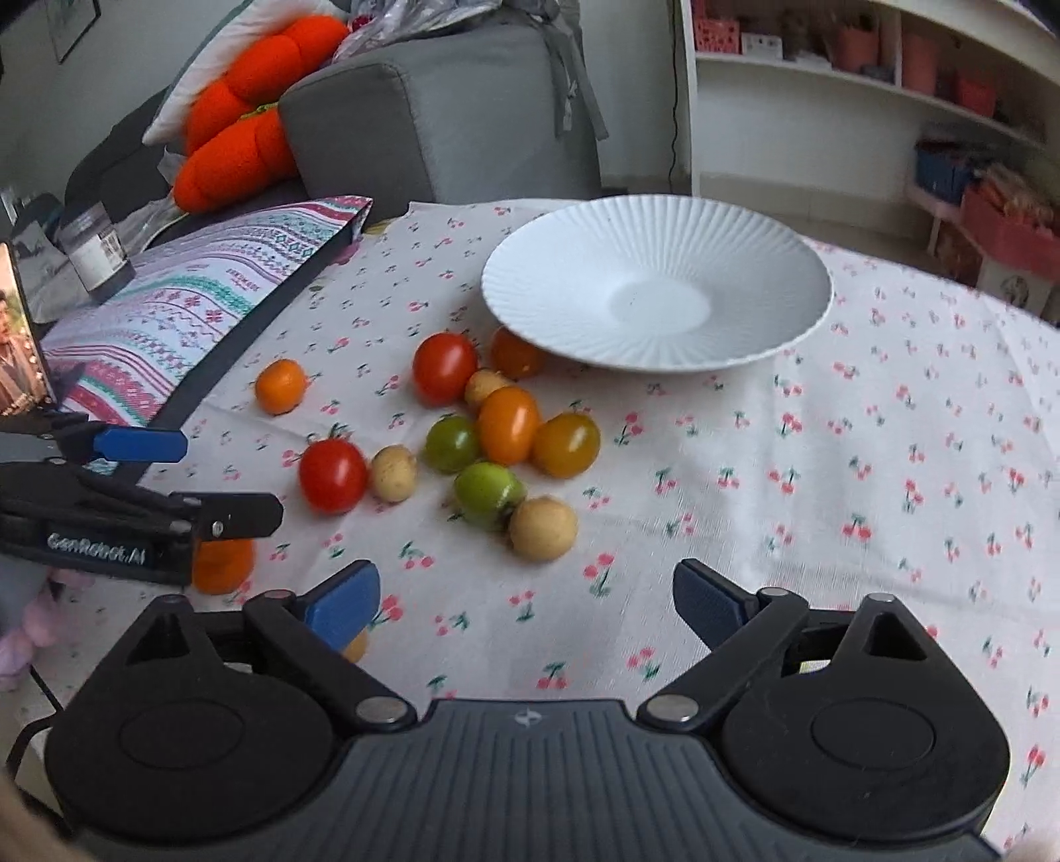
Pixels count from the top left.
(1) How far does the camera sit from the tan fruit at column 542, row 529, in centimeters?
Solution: 19.4 cm
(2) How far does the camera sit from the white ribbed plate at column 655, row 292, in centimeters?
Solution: 31.1 cm
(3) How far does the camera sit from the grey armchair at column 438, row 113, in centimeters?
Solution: 43.1 cm
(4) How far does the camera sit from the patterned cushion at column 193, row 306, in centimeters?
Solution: 33.9 cm
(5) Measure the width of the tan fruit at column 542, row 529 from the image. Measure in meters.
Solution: 0.029 m
